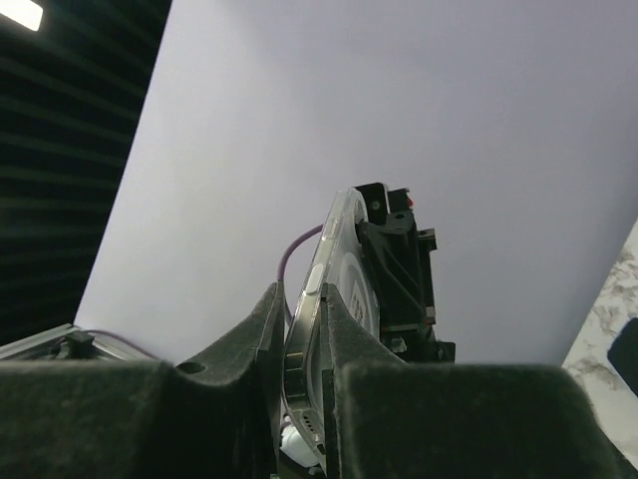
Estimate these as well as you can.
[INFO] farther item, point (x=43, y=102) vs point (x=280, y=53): Point (x=43, y=102)
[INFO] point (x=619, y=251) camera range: 0.644 meters
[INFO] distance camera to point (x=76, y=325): 0.875 meters
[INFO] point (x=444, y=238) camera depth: 0.704 meters
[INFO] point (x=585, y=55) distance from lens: 0.634 meters
